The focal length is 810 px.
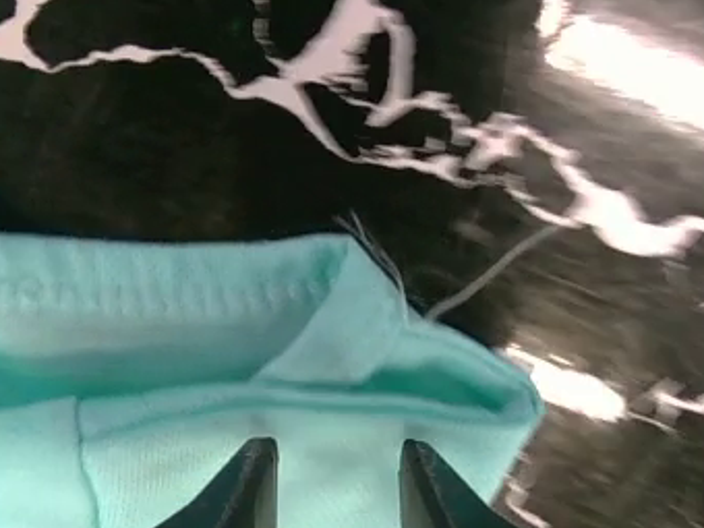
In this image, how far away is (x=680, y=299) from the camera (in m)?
0.141

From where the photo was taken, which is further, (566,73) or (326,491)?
(326,491)

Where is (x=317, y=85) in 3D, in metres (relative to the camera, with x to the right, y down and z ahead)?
(-0.005, -0.027, 0.129)

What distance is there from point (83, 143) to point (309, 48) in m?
0.041

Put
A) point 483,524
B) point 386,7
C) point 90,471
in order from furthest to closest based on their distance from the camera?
point 90,471
point 386,7
point 483,524

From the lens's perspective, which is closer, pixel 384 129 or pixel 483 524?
pixel 483 524

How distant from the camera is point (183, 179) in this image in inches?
5.40

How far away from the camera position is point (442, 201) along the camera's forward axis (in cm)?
13.6

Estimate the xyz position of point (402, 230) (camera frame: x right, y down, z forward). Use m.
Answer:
(0.009, -0.005, 0.139)

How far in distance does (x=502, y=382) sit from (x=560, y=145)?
0.141 ft

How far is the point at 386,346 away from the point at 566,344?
0.033 metres

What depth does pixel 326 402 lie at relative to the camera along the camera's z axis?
0.146 m

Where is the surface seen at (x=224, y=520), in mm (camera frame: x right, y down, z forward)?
(-16, 33, 102)

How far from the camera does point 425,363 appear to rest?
5.72 inches

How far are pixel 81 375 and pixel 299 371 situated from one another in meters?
0.041

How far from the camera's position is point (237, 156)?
13.5 cm

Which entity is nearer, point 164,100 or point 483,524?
point 483,524

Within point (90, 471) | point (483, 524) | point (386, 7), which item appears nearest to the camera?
point (483, 524)

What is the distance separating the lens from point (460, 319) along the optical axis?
0.145 meters

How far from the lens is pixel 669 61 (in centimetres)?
12.4

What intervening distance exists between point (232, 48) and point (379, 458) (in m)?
0.077

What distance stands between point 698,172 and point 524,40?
3.5cm

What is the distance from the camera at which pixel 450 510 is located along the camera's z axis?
10.6 cm
